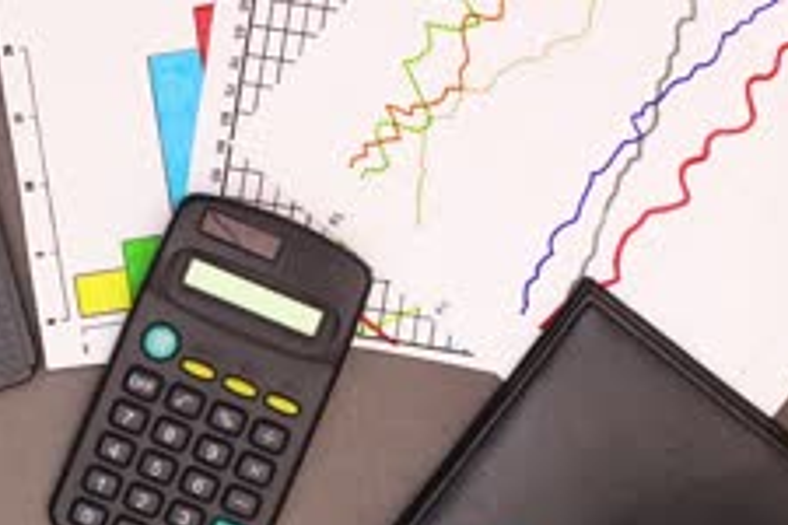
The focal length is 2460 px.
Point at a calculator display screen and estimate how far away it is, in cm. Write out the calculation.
Location: (253, 299)
Edge pixels: (187, 271), (320, 323)
Size in the image = sqrt((320 - 187)**2 + (323 - 271)**2) = 143 px
Real size ~ 4.2 cm
Depth = focal length * real size / size in the image = 2460 * 4.2 / 143 = 72.3 cm
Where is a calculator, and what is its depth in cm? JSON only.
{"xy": [211, 397], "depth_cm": 72.2}
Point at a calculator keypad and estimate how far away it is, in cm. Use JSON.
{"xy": [183, 467], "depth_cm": 72.3}
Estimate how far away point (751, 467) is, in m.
0.714
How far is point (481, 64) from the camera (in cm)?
73.1
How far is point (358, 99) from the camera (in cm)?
73.4
